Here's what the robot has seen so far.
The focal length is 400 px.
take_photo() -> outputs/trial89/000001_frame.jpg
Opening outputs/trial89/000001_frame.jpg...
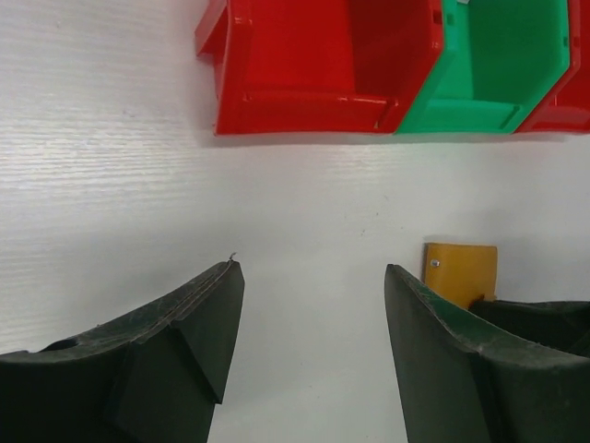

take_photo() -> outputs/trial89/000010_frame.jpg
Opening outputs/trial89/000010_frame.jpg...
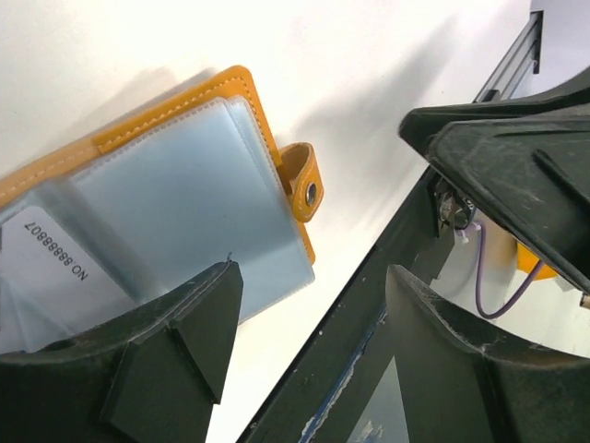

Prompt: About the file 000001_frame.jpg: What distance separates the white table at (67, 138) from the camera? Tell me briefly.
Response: Looks like 213 mm.

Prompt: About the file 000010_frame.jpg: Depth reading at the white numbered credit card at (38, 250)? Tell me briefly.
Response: The camera is 125 mm from the white numbered credit card at (38, 250).

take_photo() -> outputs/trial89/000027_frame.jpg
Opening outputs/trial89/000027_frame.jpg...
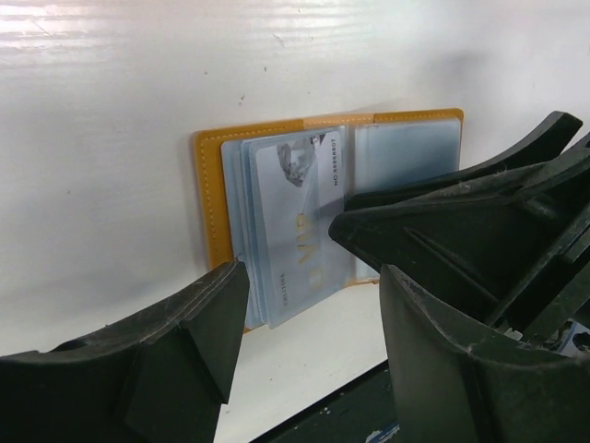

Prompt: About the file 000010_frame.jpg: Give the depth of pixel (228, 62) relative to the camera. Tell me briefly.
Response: I'd say 170 mm.

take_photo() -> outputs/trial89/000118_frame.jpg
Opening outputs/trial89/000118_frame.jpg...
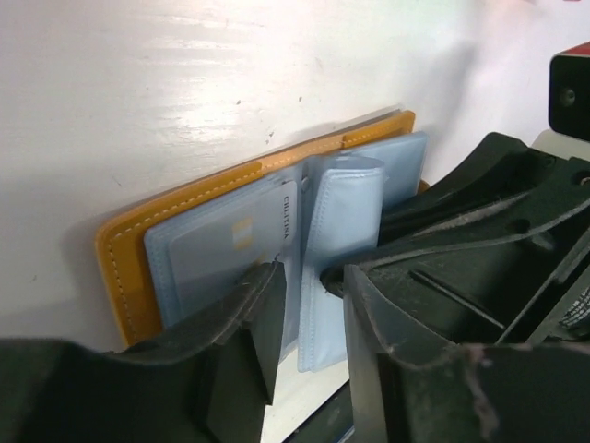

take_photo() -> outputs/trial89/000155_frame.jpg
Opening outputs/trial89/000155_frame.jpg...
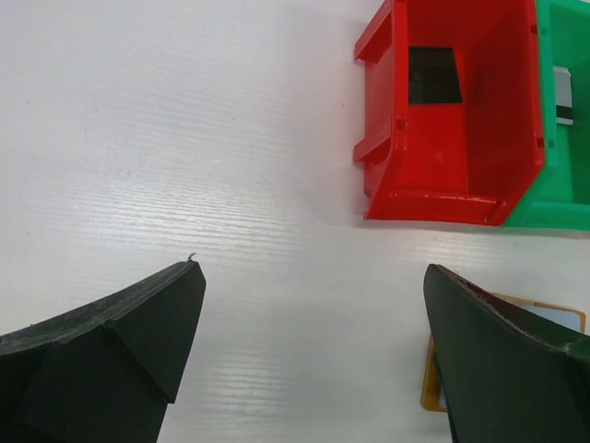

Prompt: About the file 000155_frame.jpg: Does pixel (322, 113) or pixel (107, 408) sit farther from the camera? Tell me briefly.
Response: Pixel (322, 113), by depth.

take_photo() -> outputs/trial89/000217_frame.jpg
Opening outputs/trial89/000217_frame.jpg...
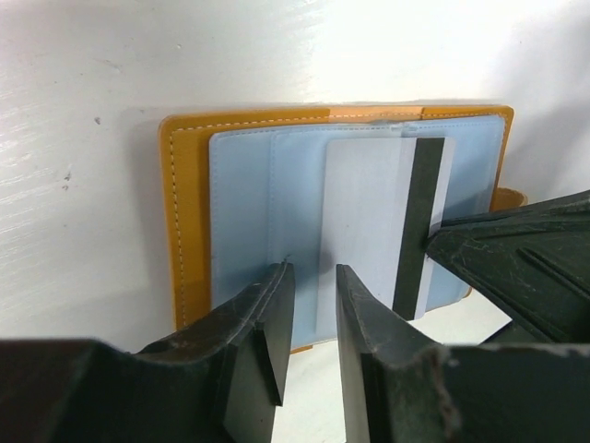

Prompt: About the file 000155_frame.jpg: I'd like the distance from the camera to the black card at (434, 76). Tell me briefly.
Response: Roughly 348 mm from the viewpoint.

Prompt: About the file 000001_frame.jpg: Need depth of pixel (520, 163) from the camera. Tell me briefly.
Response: 363 mm.

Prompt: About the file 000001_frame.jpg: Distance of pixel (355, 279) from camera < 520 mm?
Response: yes

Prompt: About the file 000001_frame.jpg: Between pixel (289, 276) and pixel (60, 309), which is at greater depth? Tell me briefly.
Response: Pixel (289, 276) is farther.

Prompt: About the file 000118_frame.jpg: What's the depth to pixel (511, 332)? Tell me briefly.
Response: Depth: 166 mm.

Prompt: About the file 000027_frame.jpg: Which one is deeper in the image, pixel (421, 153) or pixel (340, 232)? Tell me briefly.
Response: Pixel (421, 153) is more distant.

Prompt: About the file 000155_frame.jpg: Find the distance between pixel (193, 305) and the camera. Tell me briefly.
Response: Maybe 141 mm.

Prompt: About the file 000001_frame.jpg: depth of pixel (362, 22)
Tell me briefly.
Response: Roughly 268 mm from the viewpoint.

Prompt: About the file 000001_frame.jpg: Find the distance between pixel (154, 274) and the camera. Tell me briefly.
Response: About 233 mm from the camera.

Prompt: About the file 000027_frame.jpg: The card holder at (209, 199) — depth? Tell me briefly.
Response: Estimated at 184 mm.

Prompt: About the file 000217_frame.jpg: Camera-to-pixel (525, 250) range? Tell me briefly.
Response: 147 mm, roughly.

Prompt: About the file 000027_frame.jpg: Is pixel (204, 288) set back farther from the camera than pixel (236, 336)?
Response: no

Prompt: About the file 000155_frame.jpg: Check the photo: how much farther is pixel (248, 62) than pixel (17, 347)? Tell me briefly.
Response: Just about 242 mm.

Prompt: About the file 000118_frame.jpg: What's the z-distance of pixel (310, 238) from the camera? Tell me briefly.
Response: Roughly 153 mm from the viewpoint.

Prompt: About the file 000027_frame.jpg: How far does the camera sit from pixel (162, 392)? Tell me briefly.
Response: That's 76 mm.

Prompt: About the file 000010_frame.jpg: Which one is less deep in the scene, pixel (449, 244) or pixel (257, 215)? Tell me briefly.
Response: Pixel (257, 215) is in front.

